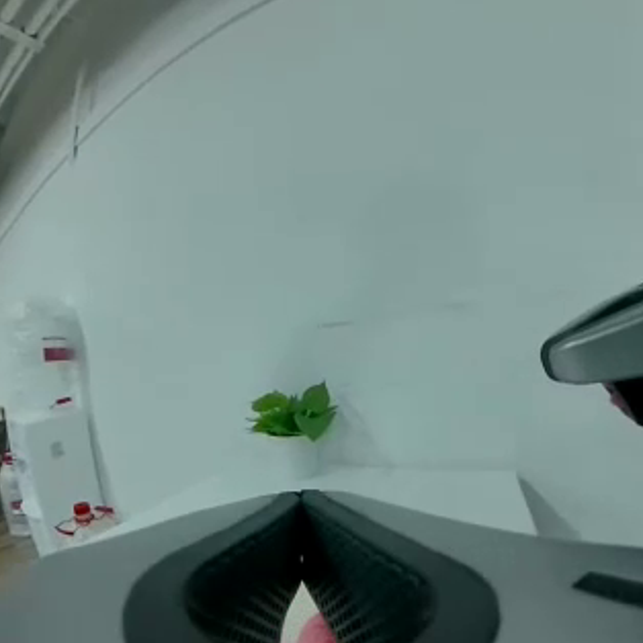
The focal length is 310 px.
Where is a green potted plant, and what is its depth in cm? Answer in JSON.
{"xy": [279, 414], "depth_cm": 62.1}
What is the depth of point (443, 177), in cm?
53.6
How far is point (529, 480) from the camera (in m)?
0.477
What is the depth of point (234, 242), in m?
0.750
